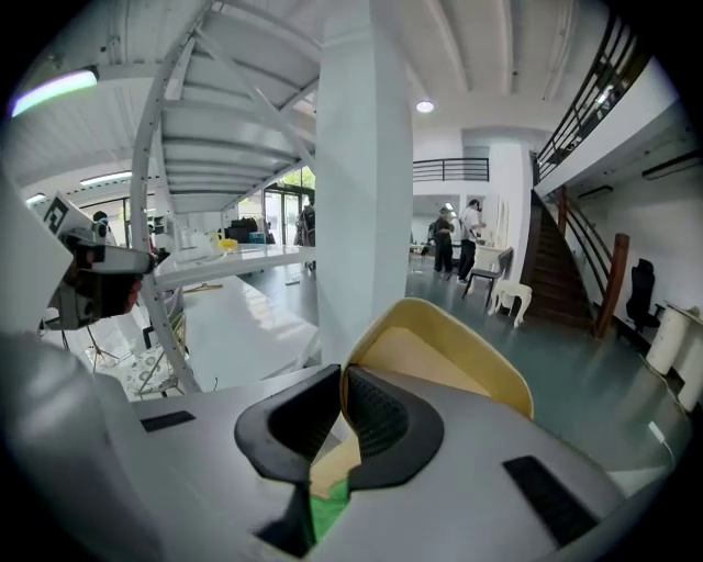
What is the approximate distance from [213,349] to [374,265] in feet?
2.568

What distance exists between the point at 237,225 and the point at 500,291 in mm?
4548

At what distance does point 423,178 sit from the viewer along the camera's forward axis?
4.520 meters

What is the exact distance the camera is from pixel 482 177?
11.520ft

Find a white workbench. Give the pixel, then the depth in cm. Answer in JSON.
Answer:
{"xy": [242, 312], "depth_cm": 93.0}

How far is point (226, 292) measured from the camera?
119.6 centimetres

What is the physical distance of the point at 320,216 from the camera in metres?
0.464

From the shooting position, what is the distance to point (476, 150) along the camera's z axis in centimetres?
331.1

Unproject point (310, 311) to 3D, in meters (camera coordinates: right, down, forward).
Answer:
(-0.454, 0.361, 1.838)

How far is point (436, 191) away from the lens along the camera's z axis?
439.7cm

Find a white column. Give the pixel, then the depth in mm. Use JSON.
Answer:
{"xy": [361, 165], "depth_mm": 342}

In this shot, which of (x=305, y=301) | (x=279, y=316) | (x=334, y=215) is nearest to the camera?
(x=334, y=215)

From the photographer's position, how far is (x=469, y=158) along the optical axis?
351.6 cm

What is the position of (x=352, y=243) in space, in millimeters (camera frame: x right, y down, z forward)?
(5, -92, 412)

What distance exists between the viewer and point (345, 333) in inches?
19.80

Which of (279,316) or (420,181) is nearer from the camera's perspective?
(279,316)

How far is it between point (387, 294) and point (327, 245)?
0.219 m

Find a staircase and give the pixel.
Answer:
(566,255)

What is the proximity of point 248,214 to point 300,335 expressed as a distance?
14.718ft

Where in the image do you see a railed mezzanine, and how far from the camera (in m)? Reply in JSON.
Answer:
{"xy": [450, 167], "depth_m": 3.941}

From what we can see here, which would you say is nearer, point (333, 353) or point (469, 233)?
point (333, 353)
